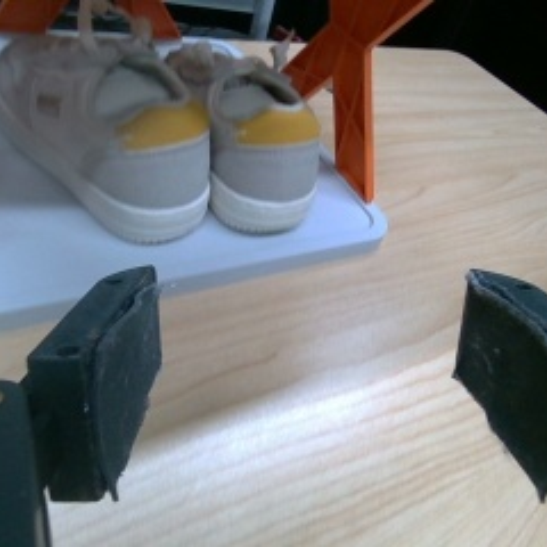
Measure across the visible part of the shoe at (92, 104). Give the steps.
True size ≈ 13.2 cm
Opposite edges: (44, 35), (182, 233)
Size in pixels = √((182 − 44)² + (233 − 35)²) = 241 px
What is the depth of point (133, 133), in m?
0.22
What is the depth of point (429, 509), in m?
0.20
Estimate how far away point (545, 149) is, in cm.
48.4
